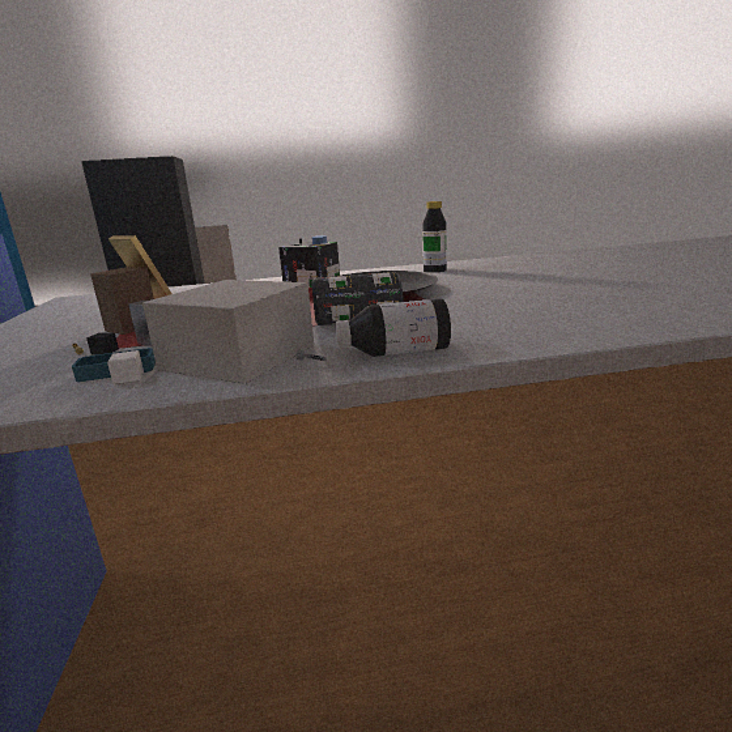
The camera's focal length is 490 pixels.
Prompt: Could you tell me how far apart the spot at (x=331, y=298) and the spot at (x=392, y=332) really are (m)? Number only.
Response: 0.161

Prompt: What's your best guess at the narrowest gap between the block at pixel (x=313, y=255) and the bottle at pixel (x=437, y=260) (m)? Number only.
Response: 0.184

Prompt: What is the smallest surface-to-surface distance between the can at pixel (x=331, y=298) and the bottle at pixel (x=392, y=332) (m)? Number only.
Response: 0.087

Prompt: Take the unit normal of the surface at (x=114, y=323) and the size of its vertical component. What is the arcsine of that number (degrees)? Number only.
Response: 1

